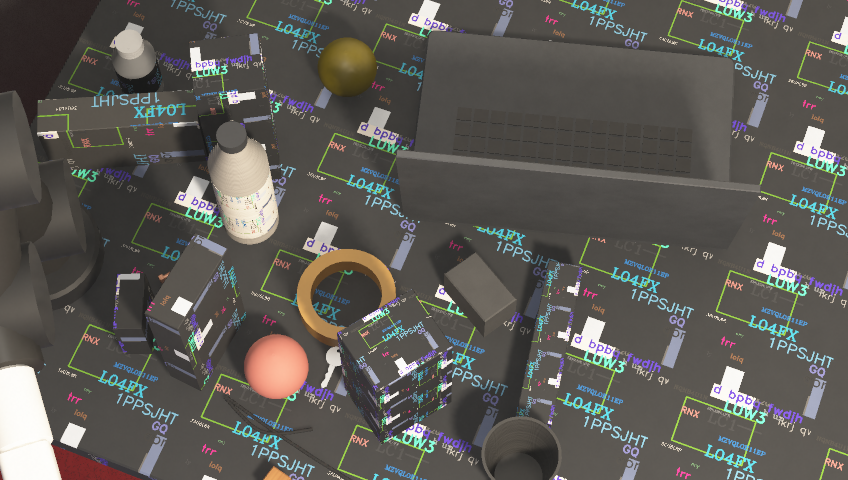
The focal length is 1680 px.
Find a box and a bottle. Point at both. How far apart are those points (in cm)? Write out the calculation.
Box: at (234, 91), depth ≈ 168.6 cm
Bottle: at (136, 64), depth ≈ 184.3 cm
Offset across the image ≈ 13.2 cm
Depth offset = 184.3 − 168.6 = 15.7 cm
Straight-line distance = √(offset across the image² + depth offset²) = √(13.2² + 15.7²) = 20.5 cm
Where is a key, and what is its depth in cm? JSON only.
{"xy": [332, 363], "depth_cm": 177.4}
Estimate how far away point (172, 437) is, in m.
1.745
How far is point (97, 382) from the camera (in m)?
1.771
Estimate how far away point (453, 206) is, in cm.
177.7
